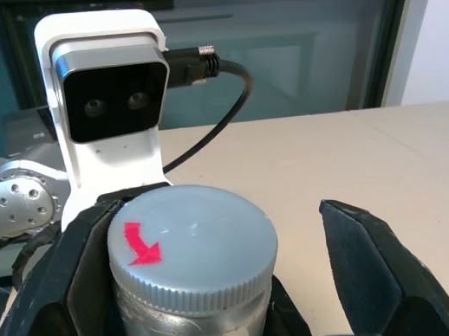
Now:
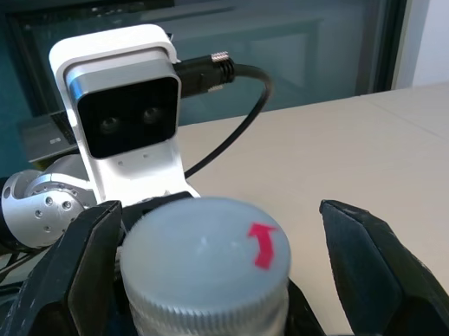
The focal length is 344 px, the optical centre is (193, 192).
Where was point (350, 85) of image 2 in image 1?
[341, 100]
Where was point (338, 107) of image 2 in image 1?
[327, 120]
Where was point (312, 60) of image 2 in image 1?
[306, 72]
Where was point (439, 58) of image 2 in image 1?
[428, 80]
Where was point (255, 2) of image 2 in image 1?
[252, 11]
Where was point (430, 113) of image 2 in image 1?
[417, 132]
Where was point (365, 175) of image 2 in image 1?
[349, 189]
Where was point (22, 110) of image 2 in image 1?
[10, 102]
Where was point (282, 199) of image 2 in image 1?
[264, 208]
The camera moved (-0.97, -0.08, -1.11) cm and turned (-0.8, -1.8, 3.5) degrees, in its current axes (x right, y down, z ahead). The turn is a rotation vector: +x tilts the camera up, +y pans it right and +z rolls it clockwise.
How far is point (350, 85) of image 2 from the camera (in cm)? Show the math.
In image 1: (341, 100)
Lens distortion: small
Without the rotation = (341, 100) rotated by (0.8, 1.8, -3.5) degrees = (348, 84)
Parallax in x = 348 − 350 = -2 px, too small to triangulate
Estimated depth ≈ 147.7 cm
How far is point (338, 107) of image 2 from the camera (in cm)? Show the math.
In image 1: (327, 120)
Lens distortion: small
Without the rotation = (327, 120) rotated by (0.8, 1.8, -3.5) degrees = (335, 106)
Parallax in x = 335 − 338 = -3 px, too small to triangulate
Estimated depth ≈ 72.8 cm
